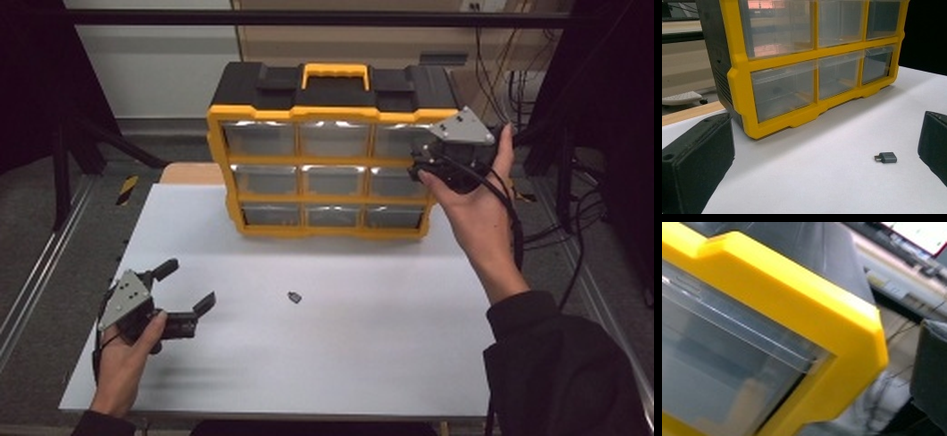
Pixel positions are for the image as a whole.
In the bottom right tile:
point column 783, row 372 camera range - 5.7 inches
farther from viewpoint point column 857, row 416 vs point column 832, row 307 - point column 857, row 416
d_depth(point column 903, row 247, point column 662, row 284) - 59.4 inches
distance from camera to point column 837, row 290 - 4.9 inches
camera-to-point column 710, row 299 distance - 4.8 inches
